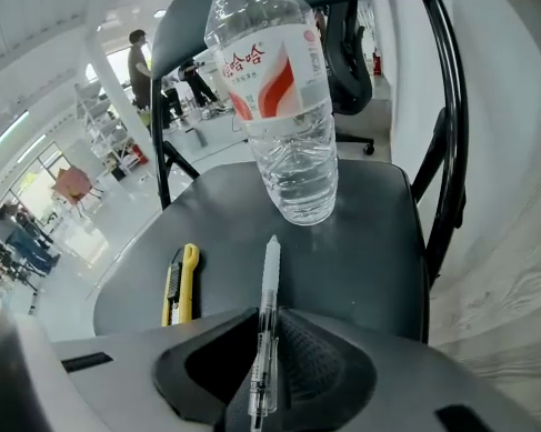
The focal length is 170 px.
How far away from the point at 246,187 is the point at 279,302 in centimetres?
18.2

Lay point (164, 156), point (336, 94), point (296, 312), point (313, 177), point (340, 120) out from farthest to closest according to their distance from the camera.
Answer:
point (340, 120)
point (336, 94)
point (164, 156)
point (313, 177)
point (296, 312)

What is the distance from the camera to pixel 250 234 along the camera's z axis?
0.18 metres

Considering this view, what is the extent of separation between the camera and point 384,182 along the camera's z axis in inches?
7.26

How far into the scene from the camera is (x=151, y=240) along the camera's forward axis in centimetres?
22.6

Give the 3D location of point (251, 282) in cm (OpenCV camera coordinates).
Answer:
(-1.7, 6.0, 14.3)

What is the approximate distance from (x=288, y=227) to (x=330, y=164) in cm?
7.8

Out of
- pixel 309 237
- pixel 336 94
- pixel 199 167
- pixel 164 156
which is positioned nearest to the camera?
pixel 309 237

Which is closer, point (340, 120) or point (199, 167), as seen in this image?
point (340, 120)

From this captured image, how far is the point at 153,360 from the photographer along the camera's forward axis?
0.04 meters

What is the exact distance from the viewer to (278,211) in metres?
0.20

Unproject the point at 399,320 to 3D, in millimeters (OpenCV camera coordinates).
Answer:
(92, 73, 89)

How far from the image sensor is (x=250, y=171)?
291mm

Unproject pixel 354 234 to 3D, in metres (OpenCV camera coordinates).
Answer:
(0.080, 0.017, 0.148)

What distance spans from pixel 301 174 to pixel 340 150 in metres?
1.10

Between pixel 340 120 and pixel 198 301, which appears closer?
pixel 198 301

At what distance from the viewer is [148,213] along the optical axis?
50.30 inches

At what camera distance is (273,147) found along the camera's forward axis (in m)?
0.11

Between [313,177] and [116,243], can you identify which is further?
[116,243]

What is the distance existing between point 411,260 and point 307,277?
0.305ft

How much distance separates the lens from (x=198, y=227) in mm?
219

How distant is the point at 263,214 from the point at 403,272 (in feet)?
0.51

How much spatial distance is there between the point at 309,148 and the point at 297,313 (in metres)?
0.11
